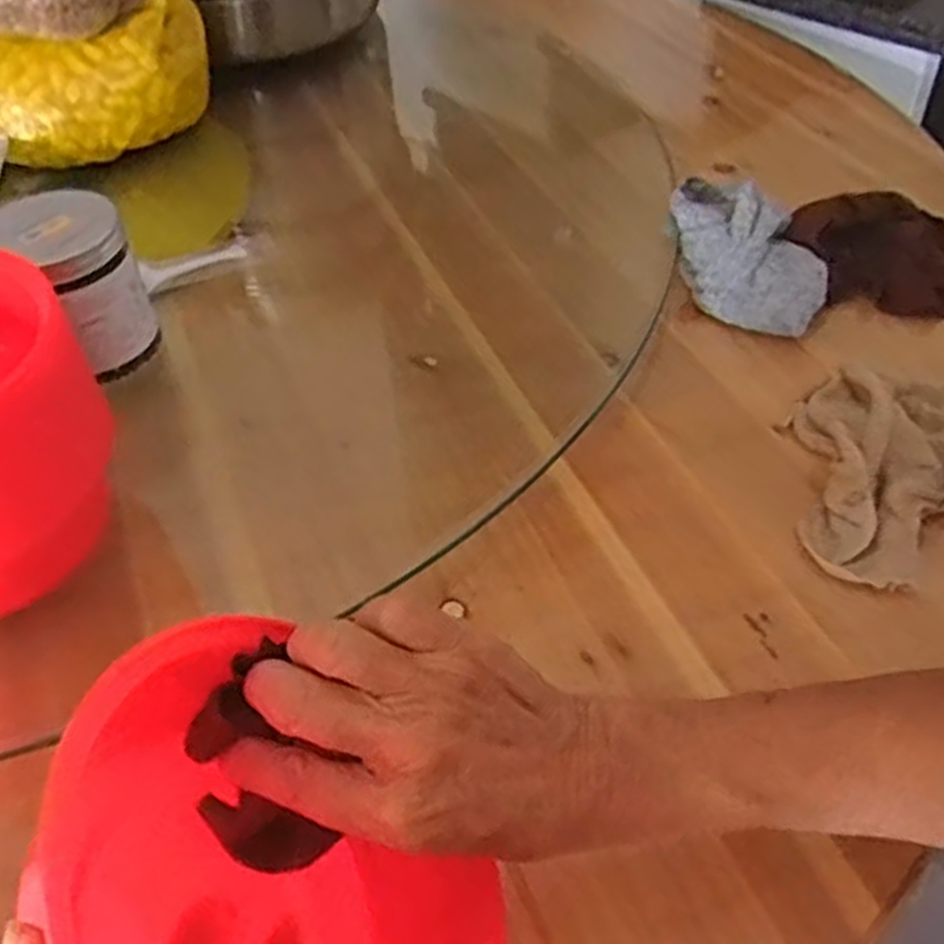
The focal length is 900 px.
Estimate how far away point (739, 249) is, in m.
0.610
